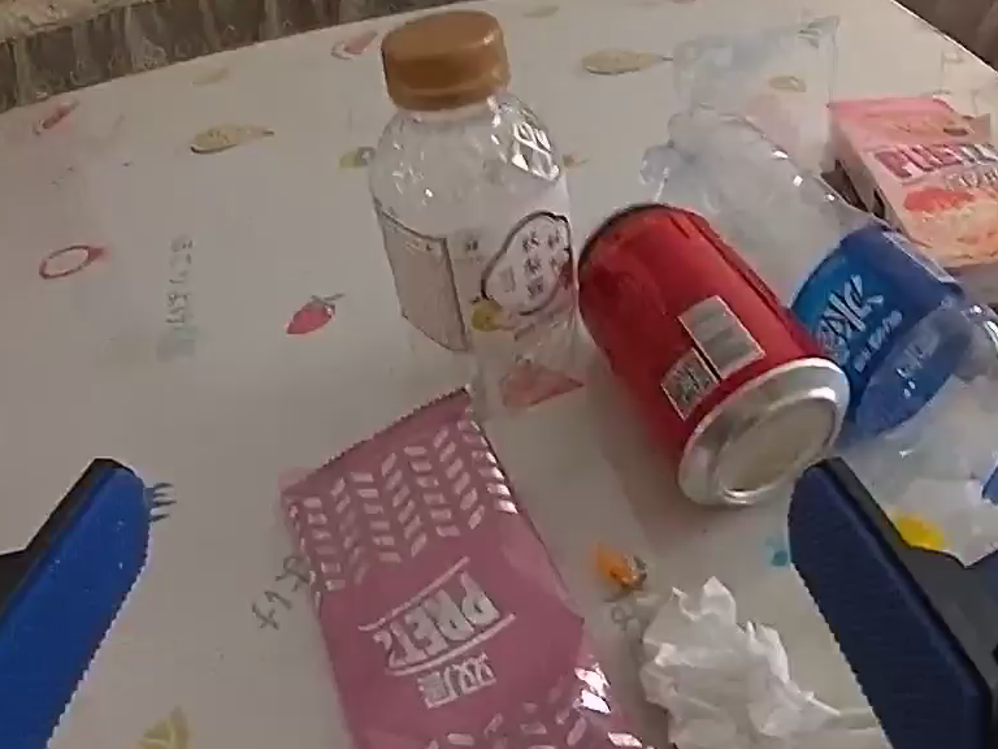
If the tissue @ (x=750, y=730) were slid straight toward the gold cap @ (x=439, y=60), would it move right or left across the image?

left

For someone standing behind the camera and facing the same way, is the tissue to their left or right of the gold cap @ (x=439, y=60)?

right

